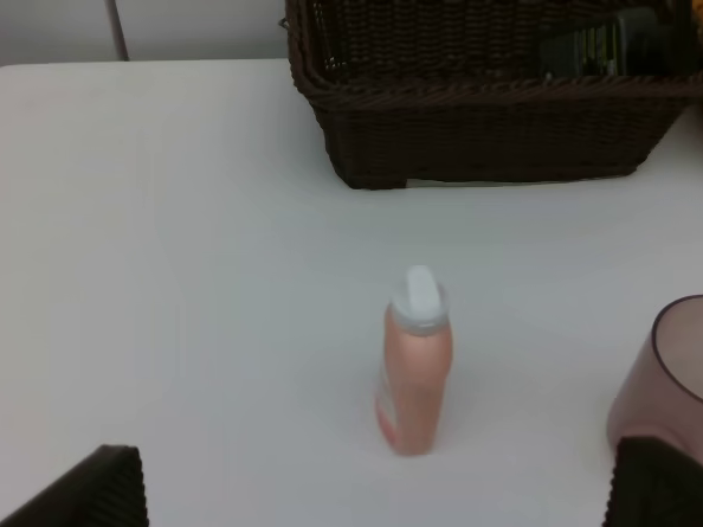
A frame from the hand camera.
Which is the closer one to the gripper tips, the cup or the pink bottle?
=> pink bottle
